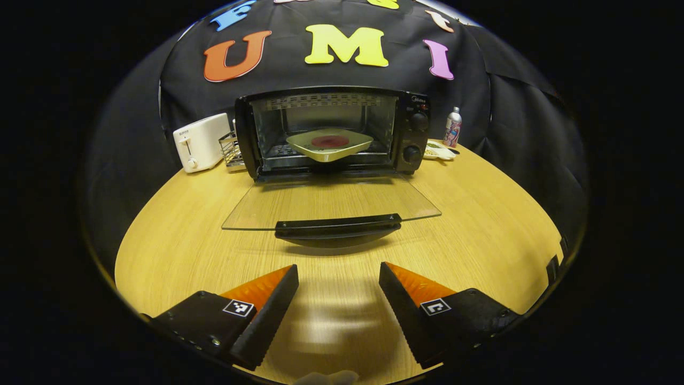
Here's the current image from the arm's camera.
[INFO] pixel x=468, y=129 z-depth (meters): 0.66
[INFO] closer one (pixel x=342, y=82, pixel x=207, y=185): pixel x=207, y=185
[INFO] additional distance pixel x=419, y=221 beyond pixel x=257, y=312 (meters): 0.16
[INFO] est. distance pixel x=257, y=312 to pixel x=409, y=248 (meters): 0.18
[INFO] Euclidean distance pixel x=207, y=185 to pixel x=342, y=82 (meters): 0.57
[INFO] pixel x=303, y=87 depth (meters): 0.20
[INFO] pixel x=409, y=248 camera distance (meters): 0.19
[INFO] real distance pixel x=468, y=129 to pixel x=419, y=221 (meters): 0.85
